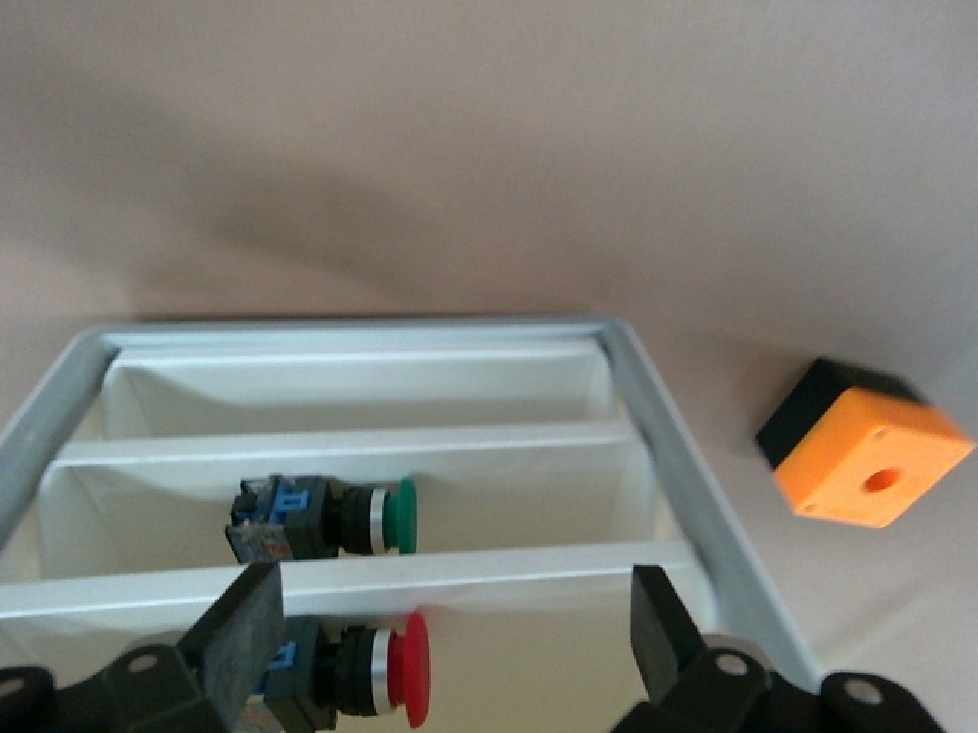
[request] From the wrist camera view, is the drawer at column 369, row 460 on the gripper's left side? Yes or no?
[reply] Yes.
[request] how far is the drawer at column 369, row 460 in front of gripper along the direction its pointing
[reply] 3.7 in.
